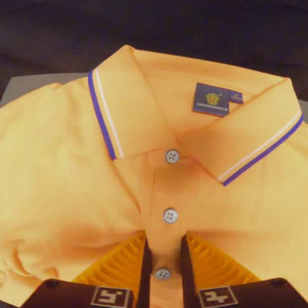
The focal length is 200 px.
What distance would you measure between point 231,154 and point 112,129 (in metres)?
0.082

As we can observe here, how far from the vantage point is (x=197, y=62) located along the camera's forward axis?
13.4 cm

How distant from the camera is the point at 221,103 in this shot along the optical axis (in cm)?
13.3

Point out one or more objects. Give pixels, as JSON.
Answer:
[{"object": "folded orange polo shirt", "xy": [56, 195]}]

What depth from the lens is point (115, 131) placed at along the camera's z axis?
0.133 meters

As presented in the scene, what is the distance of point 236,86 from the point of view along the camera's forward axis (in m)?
0.135

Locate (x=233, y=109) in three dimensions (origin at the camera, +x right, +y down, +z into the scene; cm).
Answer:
(5.6, -3.6, 13.4)

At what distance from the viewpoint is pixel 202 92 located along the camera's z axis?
0.135 m

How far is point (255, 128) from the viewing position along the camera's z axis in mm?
130

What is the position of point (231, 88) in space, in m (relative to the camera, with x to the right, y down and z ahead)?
(0.057, -0.055, 0.135)

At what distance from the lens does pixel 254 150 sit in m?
0.128

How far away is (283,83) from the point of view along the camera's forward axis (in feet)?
0.417
